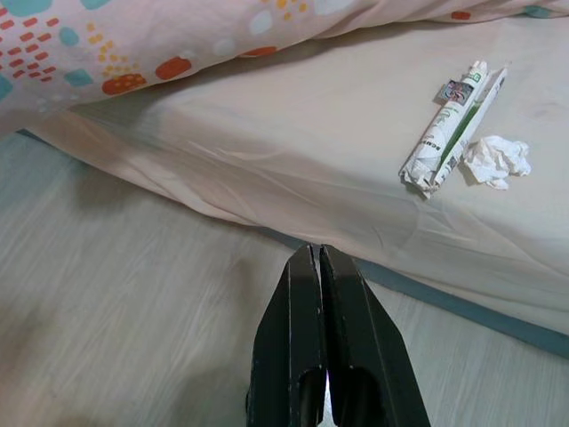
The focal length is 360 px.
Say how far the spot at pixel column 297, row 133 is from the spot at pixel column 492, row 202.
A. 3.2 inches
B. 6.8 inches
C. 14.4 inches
B. 6.8 inches
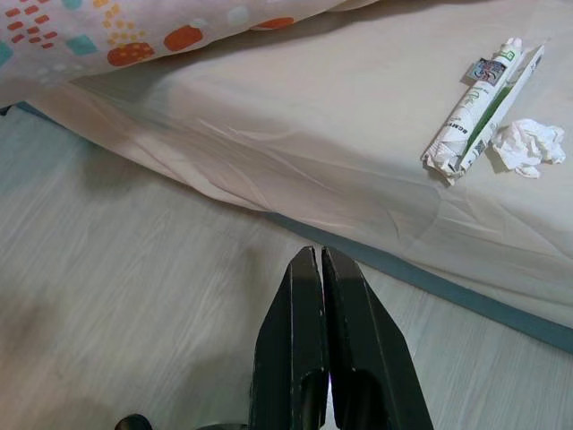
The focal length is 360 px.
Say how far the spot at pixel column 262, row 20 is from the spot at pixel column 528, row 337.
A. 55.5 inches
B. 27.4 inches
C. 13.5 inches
B. 27.4 inches
